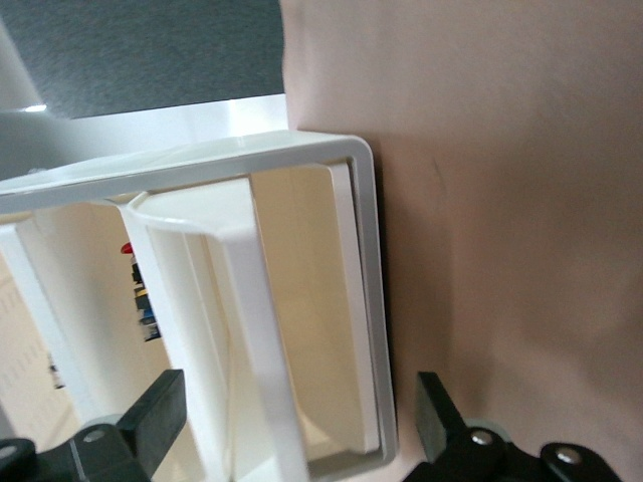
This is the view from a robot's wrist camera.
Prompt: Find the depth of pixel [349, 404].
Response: Around 38.1 centimetres.

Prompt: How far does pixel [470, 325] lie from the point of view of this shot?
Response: Around 17.5 centimetres.

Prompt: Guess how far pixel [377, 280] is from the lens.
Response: Around 28.0 centimetres.

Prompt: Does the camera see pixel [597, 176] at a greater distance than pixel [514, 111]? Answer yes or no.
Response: No.

